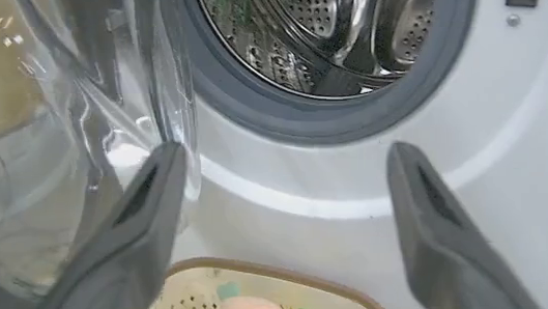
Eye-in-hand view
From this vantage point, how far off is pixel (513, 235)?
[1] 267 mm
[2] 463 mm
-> [2]
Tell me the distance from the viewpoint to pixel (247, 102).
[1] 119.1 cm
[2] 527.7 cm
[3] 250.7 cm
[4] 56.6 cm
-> [4]
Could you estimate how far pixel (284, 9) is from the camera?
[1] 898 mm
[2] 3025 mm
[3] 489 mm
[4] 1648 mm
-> [1]
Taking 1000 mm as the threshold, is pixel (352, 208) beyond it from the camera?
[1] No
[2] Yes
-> [1]
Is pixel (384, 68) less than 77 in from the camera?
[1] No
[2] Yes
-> [2]
